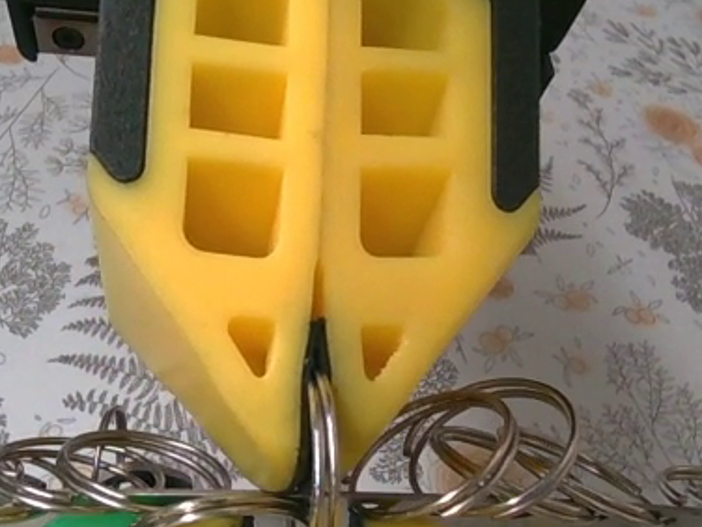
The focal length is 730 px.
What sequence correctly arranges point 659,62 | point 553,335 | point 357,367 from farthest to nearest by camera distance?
point 659,62
point 553,335
point 357,367

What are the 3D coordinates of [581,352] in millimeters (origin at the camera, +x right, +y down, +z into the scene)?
(114, 44, 372)

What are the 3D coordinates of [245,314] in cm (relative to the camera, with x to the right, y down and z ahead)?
(-1.1, 0.5, 7.6)

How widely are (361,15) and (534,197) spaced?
0.099 ft

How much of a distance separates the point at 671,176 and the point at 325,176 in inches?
17.83

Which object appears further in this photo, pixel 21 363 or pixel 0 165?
pixel 0 165

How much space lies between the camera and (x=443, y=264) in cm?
8.2

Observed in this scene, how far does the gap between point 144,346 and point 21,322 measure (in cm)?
26.5

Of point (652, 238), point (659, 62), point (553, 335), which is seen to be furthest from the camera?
point (659, 62)

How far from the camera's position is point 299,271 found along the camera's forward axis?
0.077m

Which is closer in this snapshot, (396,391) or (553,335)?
(396,391)

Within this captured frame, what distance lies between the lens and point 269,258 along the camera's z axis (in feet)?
0.253

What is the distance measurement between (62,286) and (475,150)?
0.977 feet

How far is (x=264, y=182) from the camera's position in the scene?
0.264ft

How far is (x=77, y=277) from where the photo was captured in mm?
344

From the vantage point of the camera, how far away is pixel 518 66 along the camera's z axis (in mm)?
88

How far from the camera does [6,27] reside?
18.36 inches

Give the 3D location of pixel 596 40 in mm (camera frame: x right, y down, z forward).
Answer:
(190, -174, 583)

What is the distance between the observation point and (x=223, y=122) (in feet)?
0.280

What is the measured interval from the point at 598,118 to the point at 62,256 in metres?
0.362

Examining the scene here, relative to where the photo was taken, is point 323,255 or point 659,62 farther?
point 659,62

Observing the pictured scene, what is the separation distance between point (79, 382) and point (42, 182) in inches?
5.10

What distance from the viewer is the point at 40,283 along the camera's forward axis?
33.9 cm
